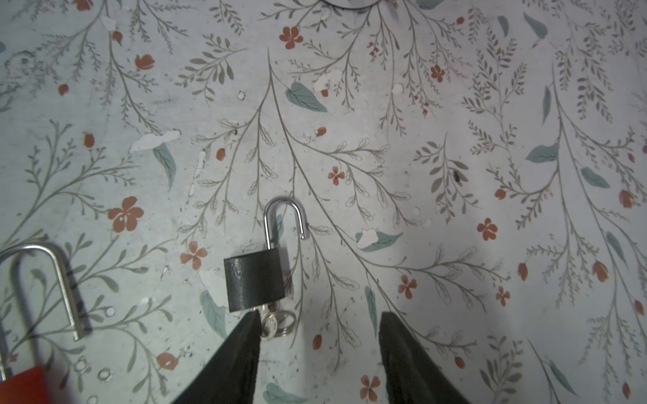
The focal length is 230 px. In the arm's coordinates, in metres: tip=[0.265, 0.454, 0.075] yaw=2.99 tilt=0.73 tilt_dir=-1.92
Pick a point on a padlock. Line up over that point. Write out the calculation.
Padlock: pixel (253, 276)
Where the gripper would land: (305, 301)
Error right in the picture ≈ -0.031 m
Error up in the picture ≈ 0.016 m
Picture right, in the arm's axes = (cos(yaw), sin(yaw)) = (cos(2.99), sin(2.99)) = (-0.989, 0.151)
Picture up, in the arm's axes = (-sin(yaw), cos(yaw)) = (-0.151, -0.989)
Move = error right * picture right + error up * picture up = -0.031 * (-0.989, 0.151) + 0.016 * (-0.151, -0.989) = (0.028, -0.021) m
Target = tip + move = (0.265, 0.454) + (0.028, -0.021) = (0.293, 0.433) m
Length of the move = sqrt(0.028^2 + (-0.021)^2) = 0.035 m
Already lined up (within 0.02 m)? 0.035 >= 0.02, so no
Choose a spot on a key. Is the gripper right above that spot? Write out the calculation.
Key: pixel (276, 323)
Where the gripper would land: (305, 301)
Error right in the picture ≈ -0.017 m
Error up in the picture ≈ -0.012 m
Picture right, in the arm's axes = (cos(yaw), sin(yaw)) = (cos(2.99), sin(2.99)) = (-0.989, 0.151)
Picture up, in the arm's axes = (-sin(yaw), cos(yaw)) = (-0.151, -0.989)
Move = error right * picture right + error up * picture up = -0.017 * (-0.989, 0.151) + (-0.012) * (-0.151, -0.989) = (0.019, 0.009) m
Target = tip + move = (0.265, 0.454) + (0.019, 0.009) = (0.284, 0.463) m
Length of the move = sqrt(0.019^2 + 0.009^2) = 0.021 m
Lined up (within 0.02 m)? 0.021 >= 0.02, so no
